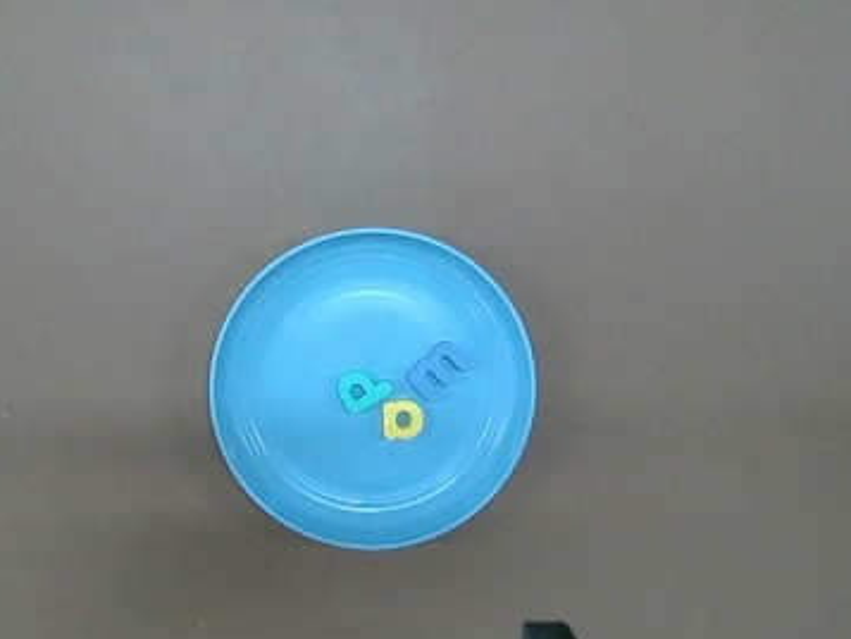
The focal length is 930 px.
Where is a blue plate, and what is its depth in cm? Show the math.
Position in the image: (375, 365)
Edge pixels: (210, 388), (535, 388)
Size in the image = 535 − 210 = 325 px
Actual size ≈ 19.7 cm
Depth = focal length × actual size ÷ size in the image = 930 × 19.7 ÷ 325 = 56.4 cm
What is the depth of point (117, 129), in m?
0.569
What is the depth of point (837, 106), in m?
0.571
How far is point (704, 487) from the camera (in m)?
0.590
